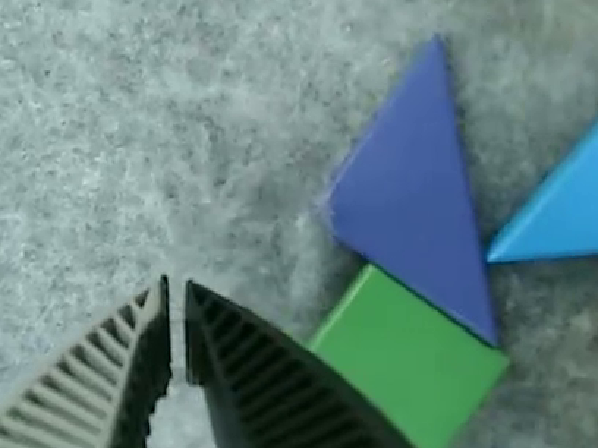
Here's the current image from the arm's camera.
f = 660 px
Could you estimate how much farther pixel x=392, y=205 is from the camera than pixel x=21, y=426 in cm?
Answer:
5.2
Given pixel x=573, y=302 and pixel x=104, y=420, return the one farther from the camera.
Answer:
pixel x=573, y=302
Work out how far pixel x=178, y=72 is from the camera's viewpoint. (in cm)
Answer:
15.1
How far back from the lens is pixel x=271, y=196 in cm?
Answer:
15.1
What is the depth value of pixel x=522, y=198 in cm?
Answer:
14.9
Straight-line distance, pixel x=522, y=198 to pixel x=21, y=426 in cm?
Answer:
11.1
